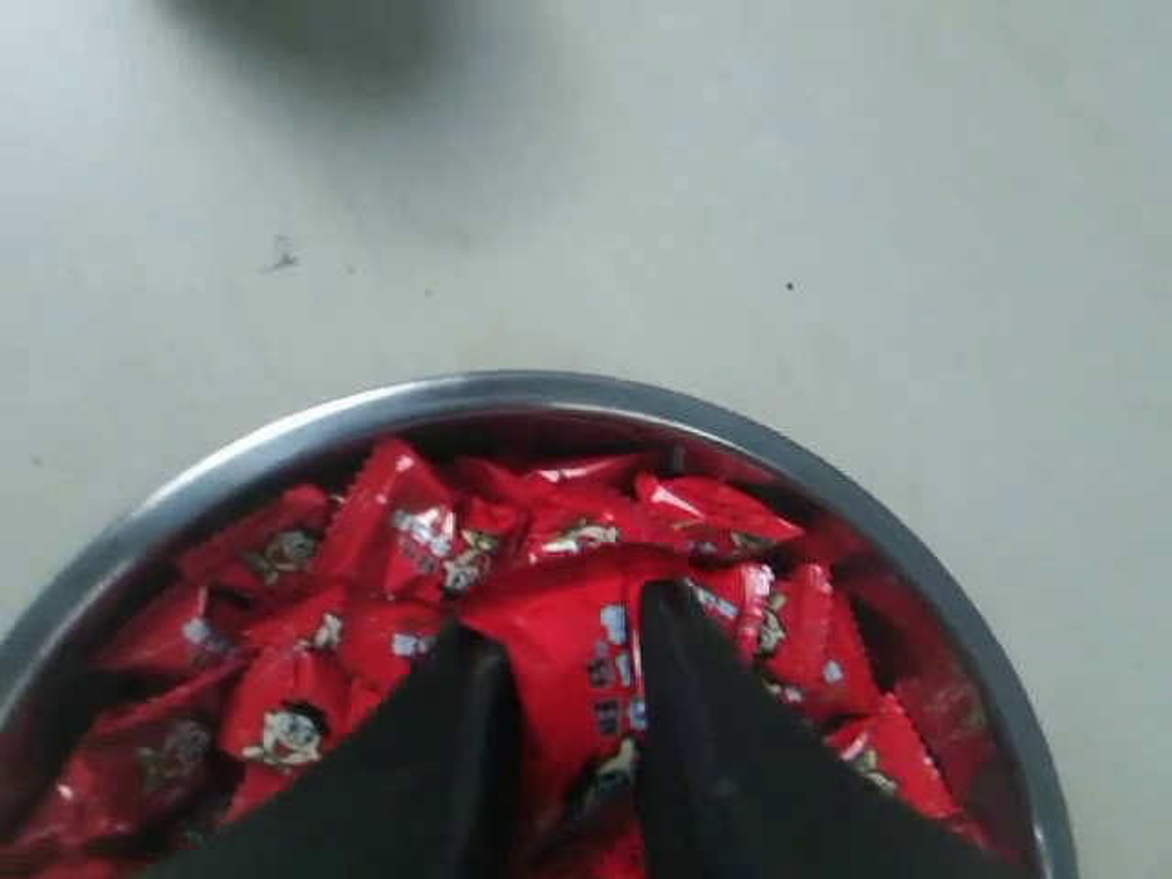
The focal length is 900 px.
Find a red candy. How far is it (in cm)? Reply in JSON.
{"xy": [286, 709], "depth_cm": 16.4}
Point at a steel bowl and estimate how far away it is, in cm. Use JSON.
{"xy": [555, 412], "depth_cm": 18.0}
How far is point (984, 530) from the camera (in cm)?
23.3
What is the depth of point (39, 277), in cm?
19.6
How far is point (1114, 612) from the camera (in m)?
0.237
